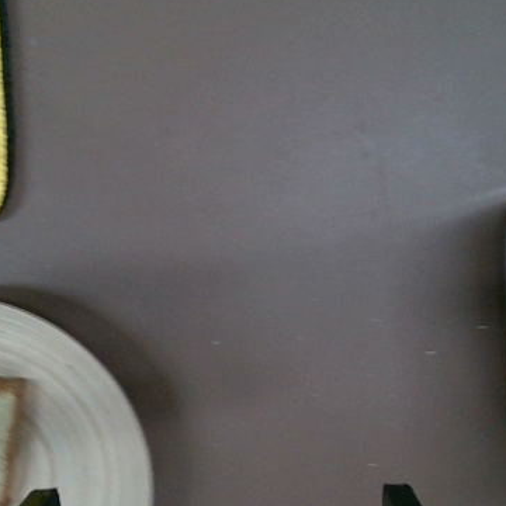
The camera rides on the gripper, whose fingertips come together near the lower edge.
Question: tcp to the plate at <82, 446> along the approach axis, how far
Answer: The approach depth from the fingertips to the plate at <82, 446> is about 26.5 cm.

Question: Is the target, the plate at <82, 446>, left or right of where the fingers are?
Answer: The side of the gripper that the plate at <82, 446> is on is the left.

